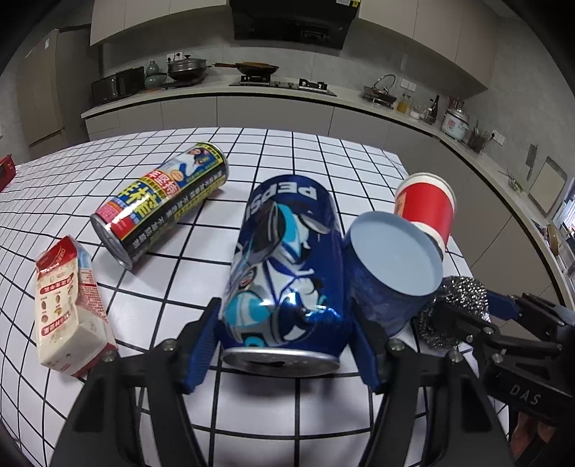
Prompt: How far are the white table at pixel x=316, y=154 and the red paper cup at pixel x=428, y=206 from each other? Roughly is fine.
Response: about 207 mm

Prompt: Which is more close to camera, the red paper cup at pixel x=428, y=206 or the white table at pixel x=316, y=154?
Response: the red paper cup

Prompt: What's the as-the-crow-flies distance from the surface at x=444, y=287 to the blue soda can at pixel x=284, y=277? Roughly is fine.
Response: about 113 mm

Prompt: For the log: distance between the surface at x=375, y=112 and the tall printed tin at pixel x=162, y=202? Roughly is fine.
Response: about 1540 mm

